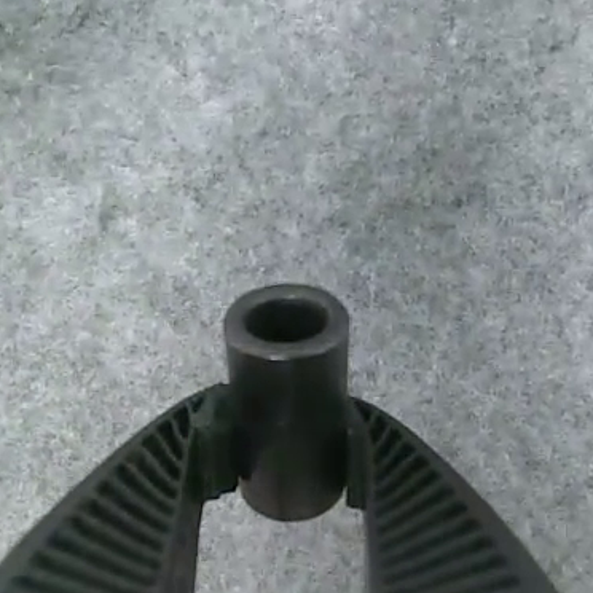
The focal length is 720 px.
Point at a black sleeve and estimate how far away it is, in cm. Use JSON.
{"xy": [286, 391], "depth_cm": 11.1}
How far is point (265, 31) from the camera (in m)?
0.232
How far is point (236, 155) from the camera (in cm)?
22.7
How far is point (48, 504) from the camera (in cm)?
21.8
